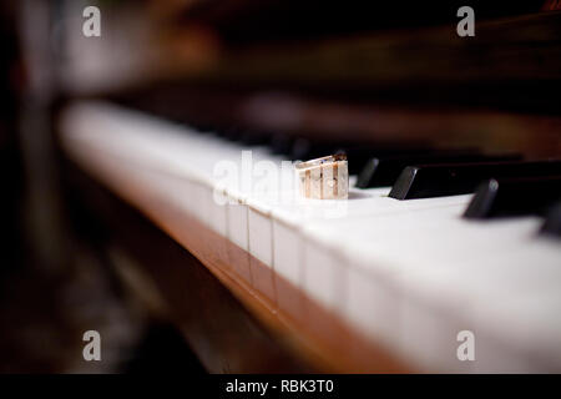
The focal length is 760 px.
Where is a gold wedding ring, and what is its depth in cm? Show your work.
Pixel: (324, 177)
Edge pixels: (298, 180), (348, 176)
Span in the image = √((348 - 298)² + (180 - 176)²) = 50 px
True span ≈ 2.0 cm
Distance from the camera = focal length × true span / span in the image = 760 × 2.0 / 50 = 30.4 cm
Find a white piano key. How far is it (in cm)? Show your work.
Pixel: (324, 276)
Edge pixels: (312, 241), (337, 308)
Span in the image = √((337 - 312)² + (308 - 241)²) = 72 px
True span ≈ 2.4 cm
Distance from the camera = focal length × true span / span in the image = 760 × 2.4 / 72 = 25.3 cm
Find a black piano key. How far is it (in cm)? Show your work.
Pixel: (399, 162)
Edge pixels: (359, 175), (519, 155)
Span in the image = √((519 - 359)² + (175 - 155)²) = 161 px
True span ≈ 7.1 cm
Distance from the camera = focal length × true span / span in the image = 760 × 7.1 / 161 = 33.5 cm
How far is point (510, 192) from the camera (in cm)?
26.8
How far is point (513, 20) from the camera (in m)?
0.372
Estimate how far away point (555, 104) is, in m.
0.361
